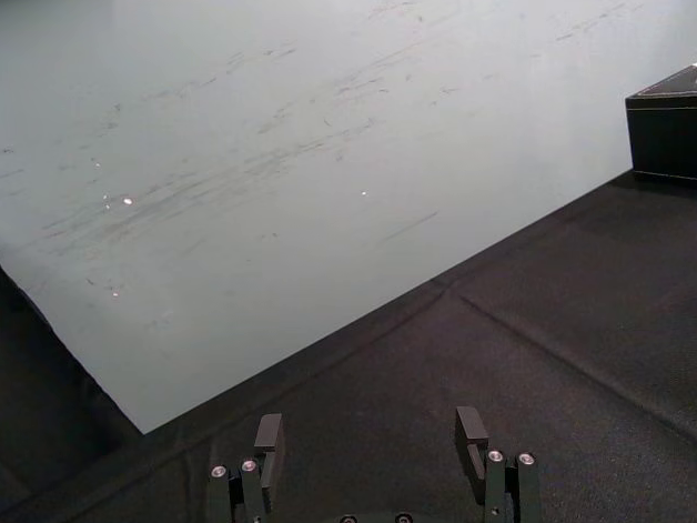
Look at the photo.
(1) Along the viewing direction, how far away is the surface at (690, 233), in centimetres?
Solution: About 41.8 centimetres.
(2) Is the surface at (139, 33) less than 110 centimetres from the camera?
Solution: yes
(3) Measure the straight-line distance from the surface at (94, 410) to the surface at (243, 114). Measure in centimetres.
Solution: Best guess: 48.1 centimetres.
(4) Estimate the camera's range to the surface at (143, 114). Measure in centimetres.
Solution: Estimated at 58.9 centimetres.
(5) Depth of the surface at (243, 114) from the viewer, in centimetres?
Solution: It's 61.5 centimetres away.
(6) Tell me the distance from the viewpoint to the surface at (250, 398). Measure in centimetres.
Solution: Depth: 53.6 centimetres.
